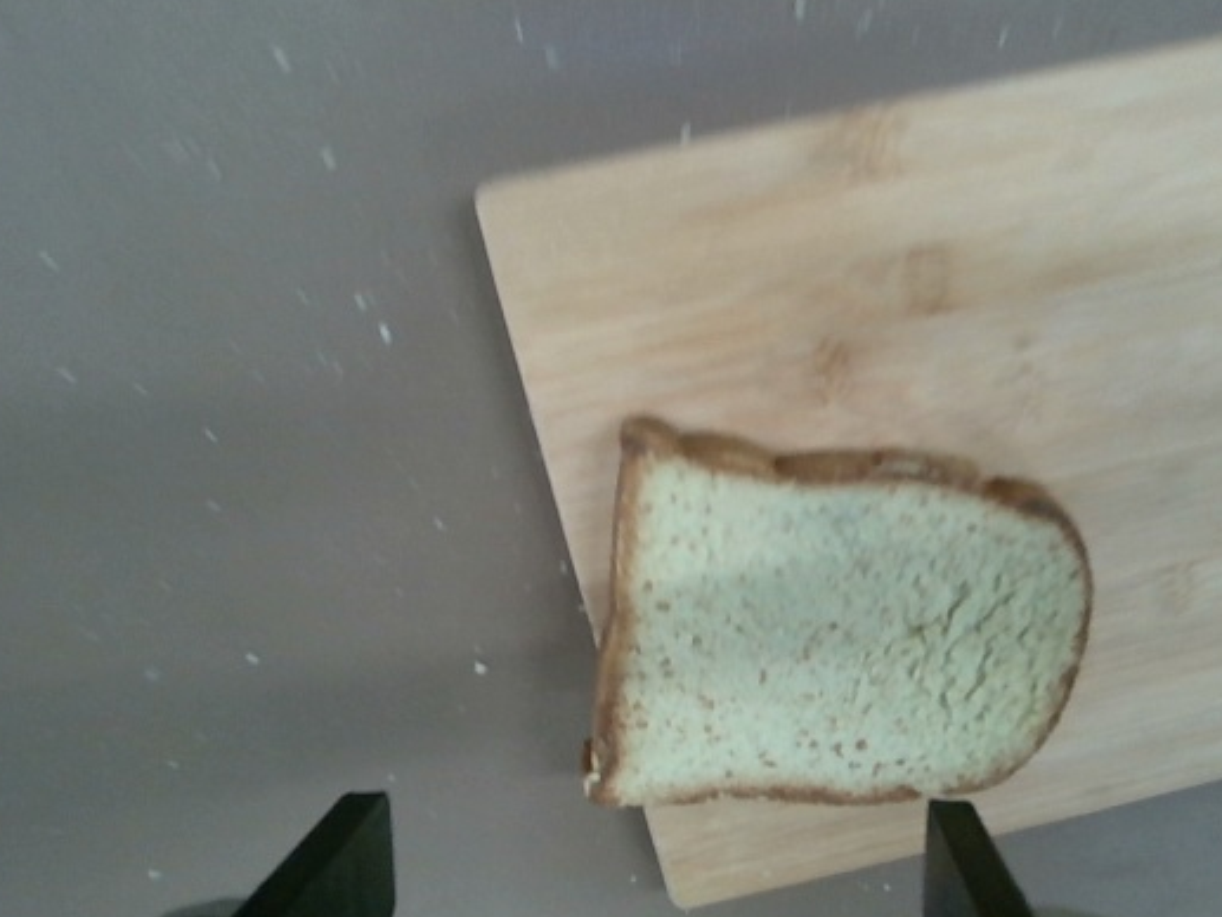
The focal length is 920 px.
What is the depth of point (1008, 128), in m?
0.23
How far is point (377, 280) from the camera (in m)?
0.24
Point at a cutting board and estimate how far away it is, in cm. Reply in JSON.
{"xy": [1034, 272], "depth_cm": 24.6}
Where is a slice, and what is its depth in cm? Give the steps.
Location: (845, 627)
Opposite edges: (614, 610), (1077, 662)
Span in pixels = √((1077 - 614)² + (662 - 610)²) = 466 px
Real span ≈ 13.8 cm
Depth = focal length · real span / span in pixels = 920 · 13.8 / 466 = 27.2 cm
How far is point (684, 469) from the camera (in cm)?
23.8
